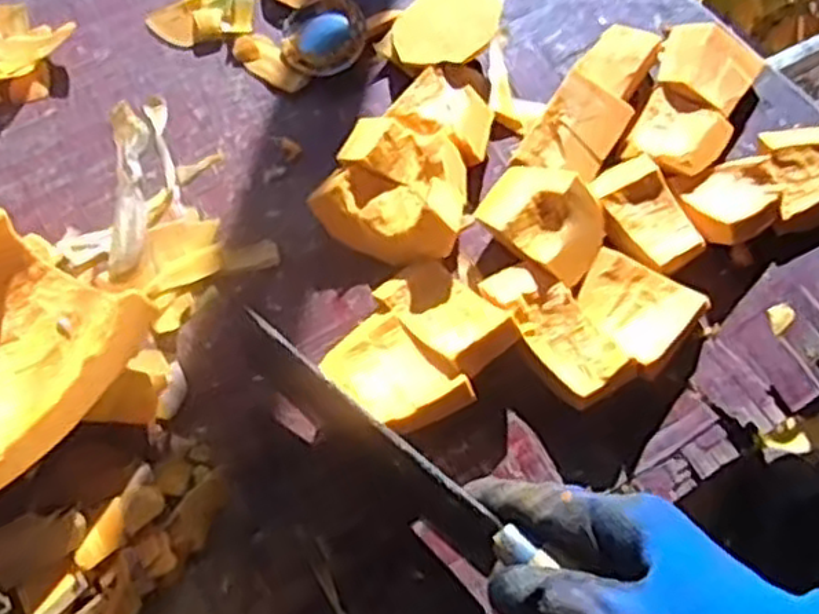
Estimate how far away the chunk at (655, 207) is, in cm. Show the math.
Endpoints: (610, 166), (676, 271)
Physical span ≈ 7.7 cm
Apparent span = √((676 - 610)² + (271 - 166)²) = 124 px
Focal length ≈ 870 px
Distance from the camera = focal length · physical span / apparent span = 870 · 7.7 / 124 = 54.0 cm
